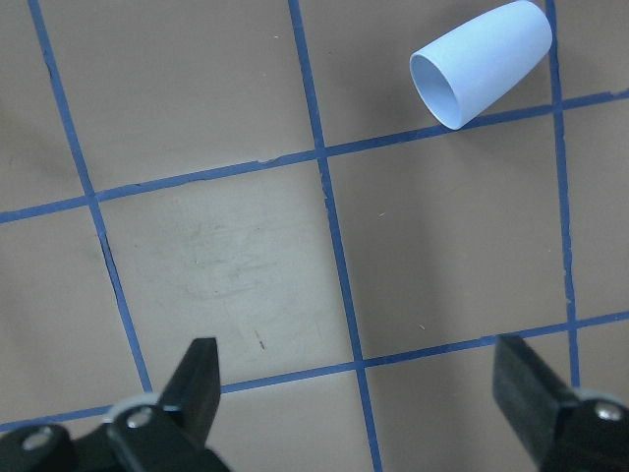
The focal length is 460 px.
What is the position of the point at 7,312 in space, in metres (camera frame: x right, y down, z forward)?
(-0.342, 0.084, 0.496)

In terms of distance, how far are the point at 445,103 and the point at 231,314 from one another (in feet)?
1.013

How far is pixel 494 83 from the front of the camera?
388mm

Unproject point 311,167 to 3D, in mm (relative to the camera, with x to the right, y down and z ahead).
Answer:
(-12, -68, 467)

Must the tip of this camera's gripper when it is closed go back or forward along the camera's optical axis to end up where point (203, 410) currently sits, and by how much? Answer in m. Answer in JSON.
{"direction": "back", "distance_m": 0.031}

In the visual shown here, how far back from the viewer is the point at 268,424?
534 mm

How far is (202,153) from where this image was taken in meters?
0.461

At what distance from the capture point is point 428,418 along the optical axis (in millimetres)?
536

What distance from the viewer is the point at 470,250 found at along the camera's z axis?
0.489 m

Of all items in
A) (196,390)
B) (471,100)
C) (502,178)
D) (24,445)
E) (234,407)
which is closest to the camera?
(24,445)

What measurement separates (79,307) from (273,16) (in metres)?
0.364

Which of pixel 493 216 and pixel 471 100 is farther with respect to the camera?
pixel 493 216

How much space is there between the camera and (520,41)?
38.2 cm

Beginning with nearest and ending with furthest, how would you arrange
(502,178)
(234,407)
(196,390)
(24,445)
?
(24,445)
(196,390)
(502,178)
(234,407)

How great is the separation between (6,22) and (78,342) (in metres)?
0.330

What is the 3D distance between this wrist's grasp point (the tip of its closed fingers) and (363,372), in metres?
0.382

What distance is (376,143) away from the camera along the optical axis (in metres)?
0.462

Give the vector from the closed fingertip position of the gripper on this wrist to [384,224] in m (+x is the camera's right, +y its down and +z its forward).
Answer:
(0.053, -0.049, 0.322)

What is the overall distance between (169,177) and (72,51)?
146 mm

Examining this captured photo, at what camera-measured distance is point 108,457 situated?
3.62 inches

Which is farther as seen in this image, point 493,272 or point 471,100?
point 493,272

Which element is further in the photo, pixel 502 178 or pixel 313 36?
pixel 502 178

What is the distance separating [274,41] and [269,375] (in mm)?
353

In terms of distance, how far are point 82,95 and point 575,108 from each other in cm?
48.6

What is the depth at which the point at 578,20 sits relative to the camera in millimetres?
439

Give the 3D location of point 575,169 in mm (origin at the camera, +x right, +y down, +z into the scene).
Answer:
(259, -67, 471)

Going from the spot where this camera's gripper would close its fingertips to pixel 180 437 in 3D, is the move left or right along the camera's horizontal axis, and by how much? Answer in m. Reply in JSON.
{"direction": "left", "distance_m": 0.041}
